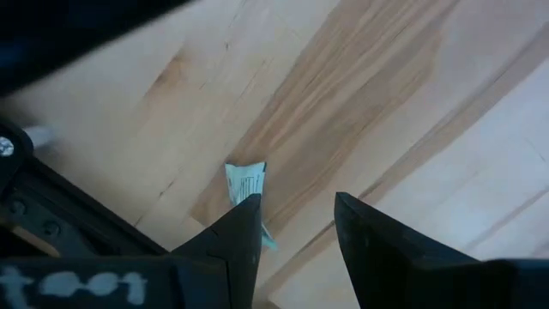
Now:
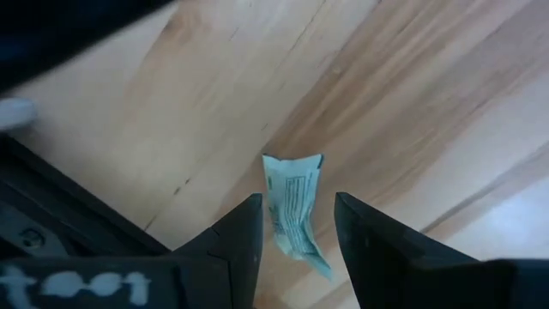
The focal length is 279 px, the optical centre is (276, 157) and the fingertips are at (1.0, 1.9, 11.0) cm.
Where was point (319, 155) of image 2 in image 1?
[263, 162]
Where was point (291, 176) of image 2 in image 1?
[244, 177]
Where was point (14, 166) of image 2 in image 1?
[37, 176]
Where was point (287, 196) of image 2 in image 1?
[242, 191]
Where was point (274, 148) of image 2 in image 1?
[233, 158]
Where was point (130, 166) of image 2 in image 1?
[124, 177]
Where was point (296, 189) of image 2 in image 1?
[248, 186]
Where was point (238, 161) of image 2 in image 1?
[207, 169]
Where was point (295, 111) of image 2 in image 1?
[246, 133]
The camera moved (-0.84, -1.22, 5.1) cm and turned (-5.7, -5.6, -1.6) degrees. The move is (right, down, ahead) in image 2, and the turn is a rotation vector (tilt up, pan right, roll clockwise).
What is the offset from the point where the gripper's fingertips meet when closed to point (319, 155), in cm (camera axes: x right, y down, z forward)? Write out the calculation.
Same point in image 1: (263, 162)
Lens distortion: small
With the camera's turn undone = (263, 162) rotated by (5.7, 5.6, 1.6) degrees = (291, 134)
Shift in x = 291 − 319 = -28 px
Pixels from centre = 291 − 276 = 15 px
Depth = (focal length × move right − pixels from centre × move ahead) / shift = (279 × (-0.84) − 15 × 5.1) / (-28) = (-234.36 − 76.5) / (-28) = -310.86 / (-28) = 11.1 cm
Right of the camera = (x − centre x) × depth / focal length = (319 − 276) × 11.1 / 279 = 1.7 cm
Down from the camera = (y − centre y) × depth / focal length = (155 − 157) × 11.1 / 279 = -0.1 cm
From the fingertips = (right, down, depth) − fingertips = (1.7, -0.1, 11.1) − (1.0, 1.9, 11.0) = (0.7, -2.0, 0.1) cm
Would the fingertips close on that exact spot? no
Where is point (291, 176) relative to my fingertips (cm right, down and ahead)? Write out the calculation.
Same point in image 1: (244, 177)
Lens distortion: small
With the camera's turn undone = (244, 177) rotated by (5.7, 5.6, 1.6) degrees = (271, 149)
Shift in y = 149 − 176 = -27 px
Pixels from centre = 149 − 157 = -8 px
Depth = (focal length × move down − pixels from centre × move ahead) / shift = (279 × (-1.22) − (-8) × 5.1) / (-27) = (-340.38 − (-40.8)) / (-27) = -299.58 / (-27) = 11.1 cm
Right of the camera = (x − centre x) × depth / focal length = (291 − 276) × 11.1 / 279 = 0.6 cm
Down from the camera = (y − centre y) × depth / focal length = (176 − 157) × 11.1 / 279 = 0.8 cm
From the fingertips = (right, down, depth) − fingertips = (0.6, 0.8, 11.1) − (1.0, 1.9, 11.0) = (-0.4, -1.1, 0.1) cm
Would the fingertips close on that exact spot? maybe
